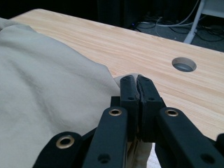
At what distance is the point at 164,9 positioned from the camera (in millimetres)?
1811

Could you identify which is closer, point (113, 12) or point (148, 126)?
point (148, 126)

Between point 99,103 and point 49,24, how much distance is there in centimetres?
44.7

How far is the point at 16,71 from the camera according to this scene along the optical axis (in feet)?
0.53

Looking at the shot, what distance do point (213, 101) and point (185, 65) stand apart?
96 mm

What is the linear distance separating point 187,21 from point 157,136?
205.4 centimetres

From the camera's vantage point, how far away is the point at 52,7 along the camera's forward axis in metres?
1.29

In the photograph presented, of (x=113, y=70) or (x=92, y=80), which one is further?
(x=113, y=70)

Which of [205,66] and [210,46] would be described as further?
[210,46]

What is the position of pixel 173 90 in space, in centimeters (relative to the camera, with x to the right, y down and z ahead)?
(11.0, 1.2, 26.2)

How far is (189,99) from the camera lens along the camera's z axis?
247mm

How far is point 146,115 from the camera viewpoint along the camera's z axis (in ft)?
0.25

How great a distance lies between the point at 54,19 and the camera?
503 mm

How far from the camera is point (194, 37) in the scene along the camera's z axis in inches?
63.65

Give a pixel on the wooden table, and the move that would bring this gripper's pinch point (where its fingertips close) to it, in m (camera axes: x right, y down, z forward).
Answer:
(218,95), offset (0.167, 0.012, 0.137)

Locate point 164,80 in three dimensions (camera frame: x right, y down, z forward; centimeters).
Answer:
(10.0, -0.7, 28.0)

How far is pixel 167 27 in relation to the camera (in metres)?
1.79

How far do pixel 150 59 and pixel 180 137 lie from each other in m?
0.29
